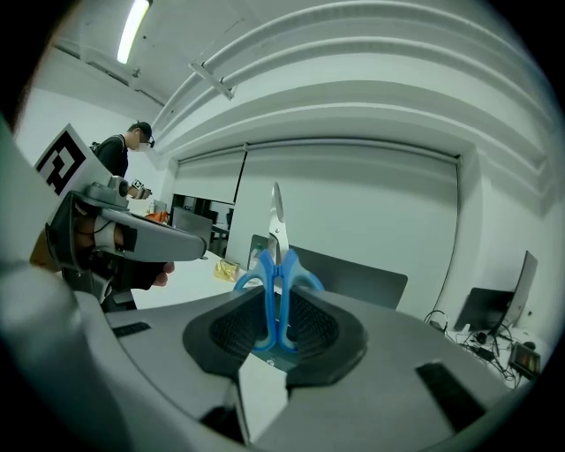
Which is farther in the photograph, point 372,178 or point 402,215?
point 372,178

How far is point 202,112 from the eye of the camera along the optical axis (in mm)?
1137

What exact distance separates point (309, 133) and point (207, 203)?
159.2 centimetres

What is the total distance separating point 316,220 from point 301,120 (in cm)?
70.2

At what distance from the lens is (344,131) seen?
0.769 metres

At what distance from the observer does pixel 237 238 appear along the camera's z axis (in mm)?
1212

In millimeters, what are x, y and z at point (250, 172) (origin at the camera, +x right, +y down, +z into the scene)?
(-289, -476, 1201)

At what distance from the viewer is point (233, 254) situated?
1230mm

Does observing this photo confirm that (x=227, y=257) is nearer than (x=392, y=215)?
No

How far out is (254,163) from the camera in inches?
46.69

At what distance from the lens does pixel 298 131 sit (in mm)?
894

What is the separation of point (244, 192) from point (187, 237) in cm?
115.3

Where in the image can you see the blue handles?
[275, 285]

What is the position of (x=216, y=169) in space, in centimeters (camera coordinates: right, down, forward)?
(-76.5, -63.2, 144.3)

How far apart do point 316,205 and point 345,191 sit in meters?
0.219

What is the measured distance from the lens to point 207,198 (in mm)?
1471

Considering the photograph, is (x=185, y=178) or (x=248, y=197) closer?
(x=248, y=197)

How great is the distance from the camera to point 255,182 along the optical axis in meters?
1.160
